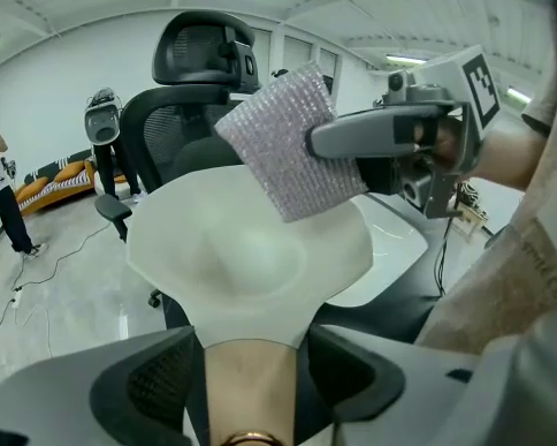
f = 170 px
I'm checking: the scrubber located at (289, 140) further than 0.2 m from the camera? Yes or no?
No.
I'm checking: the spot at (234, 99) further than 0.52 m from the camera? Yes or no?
No.
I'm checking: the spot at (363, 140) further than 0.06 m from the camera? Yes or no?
Yes.
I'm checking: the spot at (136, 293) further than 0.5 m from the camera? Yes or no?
Yes.
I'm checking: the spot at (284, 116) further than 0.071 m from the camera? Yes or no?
Yes.
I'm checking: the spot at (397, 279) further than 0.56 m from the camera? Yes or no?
No.
